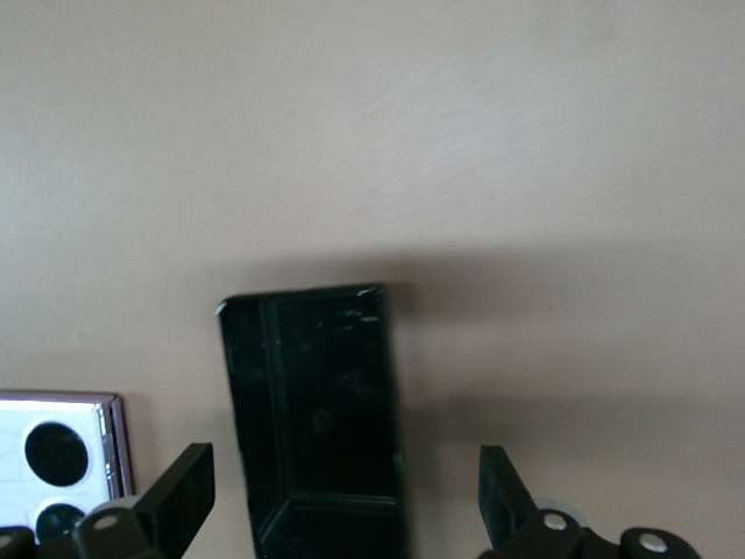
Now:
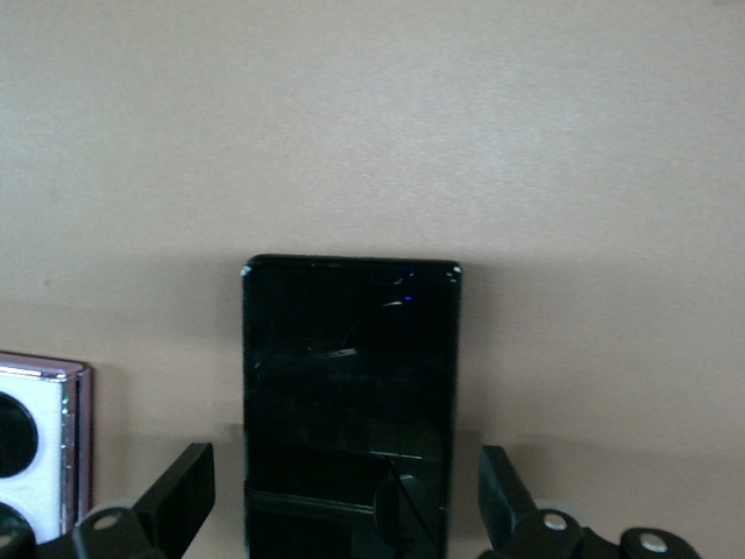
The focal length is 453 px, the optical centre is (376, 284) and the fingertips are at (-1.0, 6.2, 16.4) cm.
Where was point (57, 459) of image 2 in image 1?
[103, 469]
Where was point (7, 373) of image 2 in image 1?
[58, 407]
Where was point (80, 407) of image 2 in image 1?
[116, 428]
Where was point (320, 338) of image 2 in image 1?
[282, 355]
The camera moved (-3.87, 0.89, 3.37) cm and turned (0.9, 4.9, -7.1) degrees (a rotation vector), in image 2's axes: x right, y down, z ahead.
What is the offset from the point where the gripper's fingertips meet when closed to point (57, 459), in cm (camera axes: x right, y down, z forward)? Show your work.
Same point in image 1: (103, 469)
Lens distortion: small
Without the rotation = (103, 469) rotated by (-0.9, -4.9, 7.1) degrees = (22, 449)
Shift in x = 22 - 57 = -35 px
Pixels from centre = 22 - 376 = -354 px
Depth = (focal length · move right - pixels from centre · move ahead) / shift = (453 · (-3.87) - (-354) · 3.37) / (-35) = (-1753.11 - (-1192.98)) / (-35) = -560.13 / (-35) = 16.0 cm
Right of the camera ≈ -11.4 cm
Down from the camera ≈ 6.3 cm
From the fingertips = (right, down, depth) - fingertips = (-11.4, 6.3, 16.0) - (-1.0, 6.2, 16.4) = (-10.4, 0.1, -0.4) cm
If I closed now, would that point be between the fingertips? no
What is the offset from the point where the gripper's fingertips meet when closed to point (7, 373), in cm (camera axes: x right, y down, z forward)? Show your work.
Same point in image 1: (58, 407)
Lens distortion: small
Without the rotation = (58, 407) rotated by (-0.9, -4.9, 7.1) degrees = (-20, 378)
Shift in x = -20 - 7 = -27 px
Pixels from centre = -20 - 376 = -396 px
Depth = (focal length · move right - pixels from centre · move ahead) / shift = (453 · (-3.87) - (-396) · 3.37) / (-27) = (-1753.11 - (-1334.52)) / (-27) = -418.59 / (-27) = 15.5 cm
Right of the camera ≈ -12.8 cm
Down from the camera ≈ 3.1 cm
From the fingertips = (right, down, depth) - fingertips = (-12.8, 3.1, 15.5) - (-1.0, 6.2, 16.4) = (-11.8, -3.1, -0.9) cm
If I closed now, would that point be between the fingertips? no
